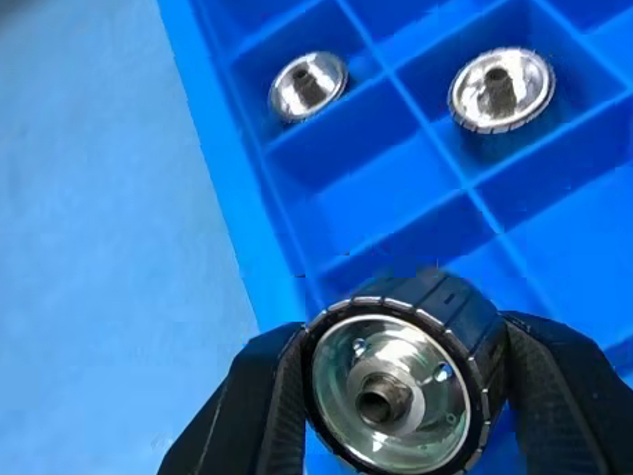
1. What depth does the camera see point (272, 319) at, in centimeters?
Roughly 13.7 centimeters
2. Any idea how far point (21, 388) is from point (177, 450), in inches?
Roughly 8.3 inches
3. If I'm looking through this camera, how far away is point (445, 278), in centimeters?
Roughly 10.0 centimeters
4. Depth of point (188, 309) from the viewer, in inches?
Roughly 8.7 inches
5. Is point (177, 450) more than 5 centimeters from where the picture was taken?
Yes
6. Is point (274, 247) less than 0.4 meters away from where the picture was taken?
Yes
